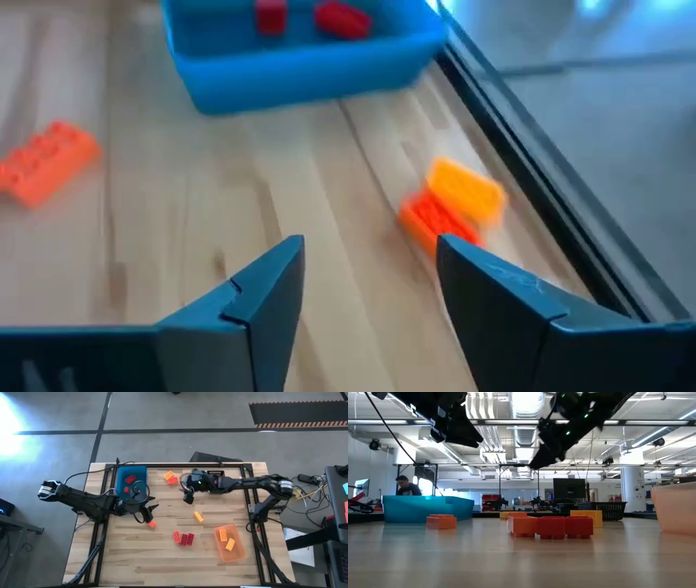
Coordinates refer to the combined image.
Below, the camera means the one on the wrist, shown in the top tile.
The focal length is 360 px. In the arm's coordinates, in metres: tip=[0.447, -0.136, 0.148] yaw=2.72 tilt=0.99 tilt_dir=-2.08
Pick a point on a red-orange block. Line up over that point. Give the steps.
Red-orange block: at (432, 216)
Spot straight below the gripper: (331, 357)
Offset right in the image ≈ 0.074 m
Offset up in the image ≈ 0.100 m
Image right, in the arm's axes = (cos(yaw), sin(yaw)) = (cos(2.72), sin(2.72)) = (-0.912, 0.409)
Image up, in the arm's axes = (-sin(yaw), cos(yaw)) = (-0.409, -0.912)
Move = offset right × image right + offset up × image up = 0.074 × (-0.912, 0.409) + 0.100 × (-0.409, -0.912) = (-0.108, -0.061) m
Goal = tip + move = (0.447, -0.136) + (-0.108, -0.061) = (0.339, -0.197) m
Distance to move = √((-0.108)² + (-0.061)²) = 0.124 m
Lined up before the move (within 0.02 m)? 0.124 ≥ 0.02, so no
